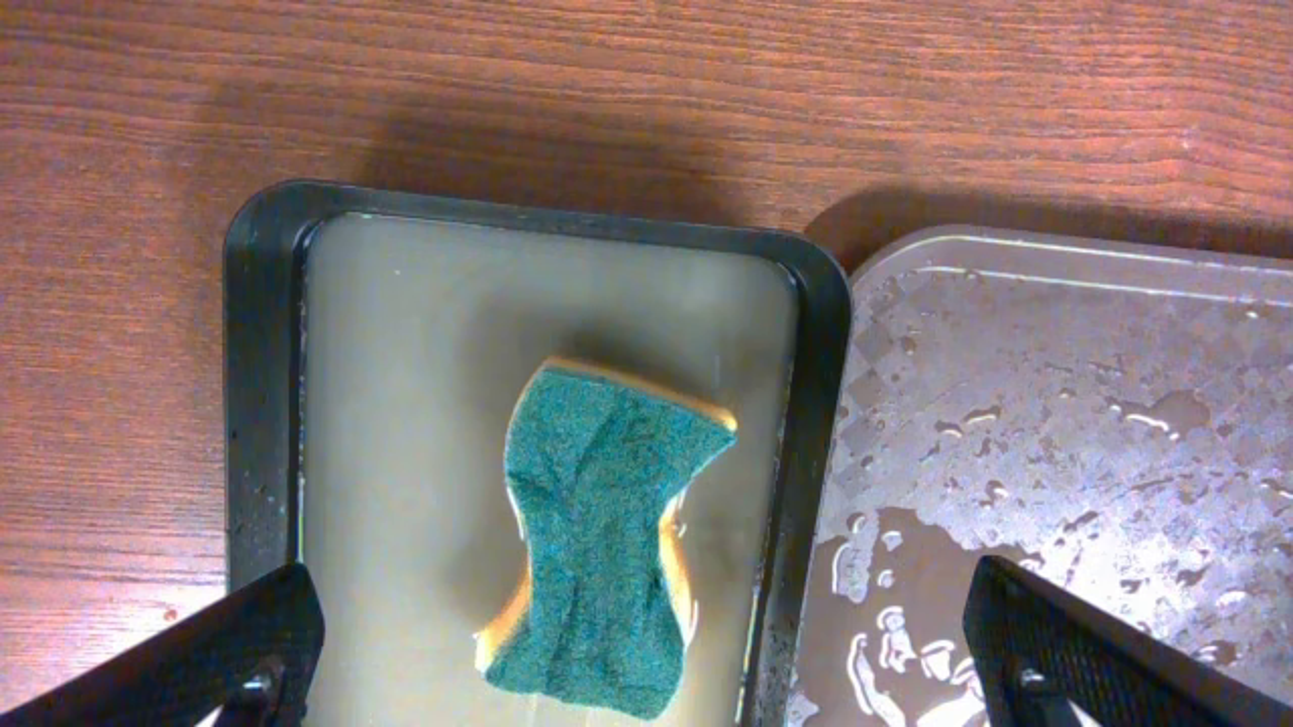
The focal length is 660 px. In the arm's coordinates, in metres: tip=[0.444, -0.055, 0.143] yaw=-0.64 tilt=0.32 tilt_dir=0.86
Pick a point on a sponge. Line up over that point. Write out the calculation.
Sponge: at (613, 441)
Going straight down, the gripper lands at: (636, 418)
Error right in the image: about -0.007 m
Error up in the image: about -0.008 m
Image right, in the arm's axes = (cos(yaw), sin(yaw)) = (cos(-0.64), sin(-0.64)) = (0.802, -0.597)
Image up, in the arm's axes = (-sin(yaw), cos(yaw)) = (0.597, 0.802)
Move = error right * image right + error up * image up = -0.007 * (0.802, -0.597) + (-0.008) * (0.597, 0.802) = (-0.010, -0.002) m
New position = tip + move = (0.444, -0.055) + (-0.010, -0.002) = (0.434, -0.057) m
Distance to move = sqrt((-0.010)^2 + (-0.002)^2) = 0.010 m
Already lined up (within 0.02 m)? 0.010 < 0.02, so yes
